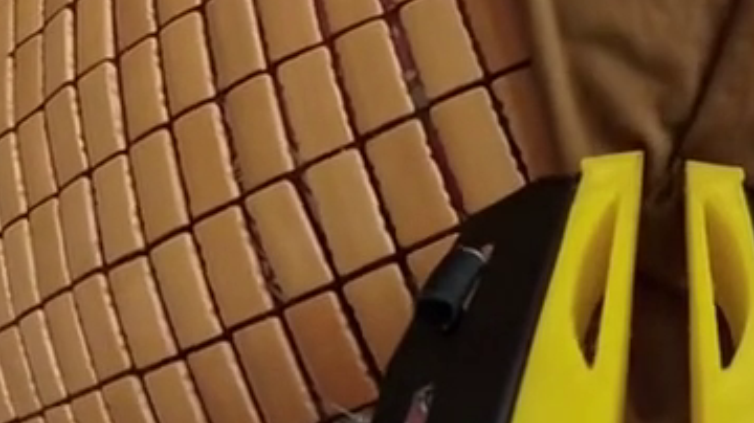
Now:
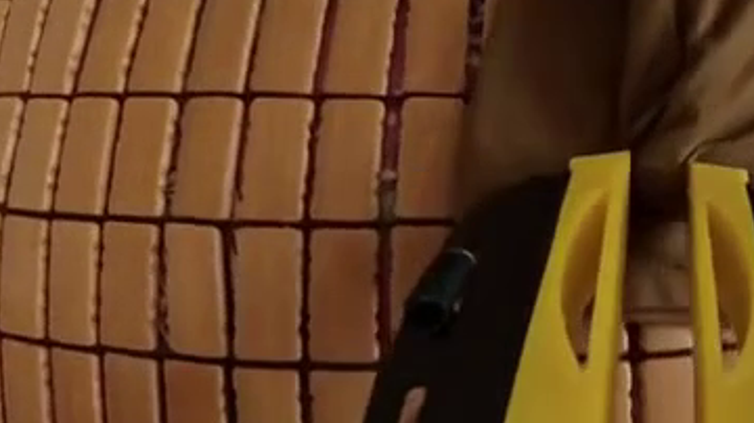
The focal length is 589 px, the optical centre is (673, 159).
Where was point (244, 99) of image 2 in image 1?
[269, 72]
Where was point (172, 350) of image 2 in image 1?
[288, 300]
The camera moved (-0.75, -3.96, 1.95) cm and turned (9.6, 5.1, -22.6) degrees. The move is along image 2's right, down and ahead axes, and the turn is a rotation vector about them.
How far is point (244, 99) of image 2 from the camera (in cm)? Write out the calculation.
Same point in image 1: (269, 72)
Lens distortion: too large to triangulate
Estimated depth ≈ 15.8 cm
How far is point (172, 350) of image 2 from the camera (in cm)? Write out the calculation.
Same point in image 1: (288, 300)
Lens distortion: too large to triangulate
Estimated depth ≈ 13.2 cm
